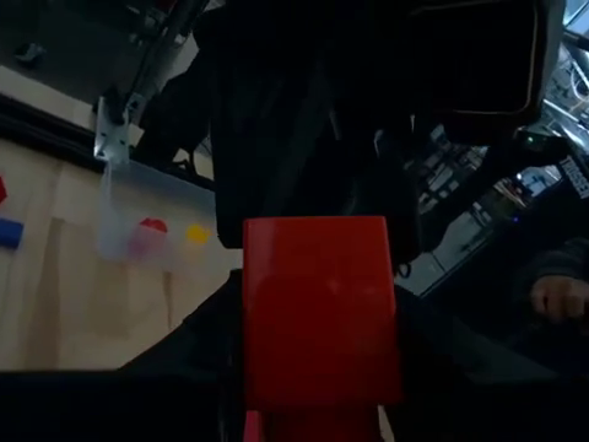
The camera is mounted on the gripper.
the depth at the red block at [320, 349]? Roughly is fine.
8 centimeters
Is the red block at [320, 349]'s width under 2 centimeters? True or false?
False
